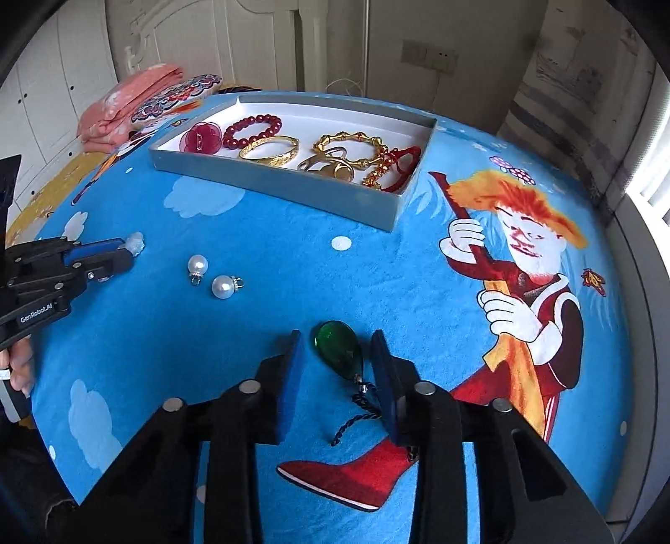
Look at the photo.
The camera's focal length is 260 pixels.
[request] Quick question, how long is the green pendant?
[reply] around 3.2 cm
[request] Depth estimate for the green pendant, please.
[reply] around 12.4 cm
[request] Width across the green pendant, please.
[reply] around 2.0 cm
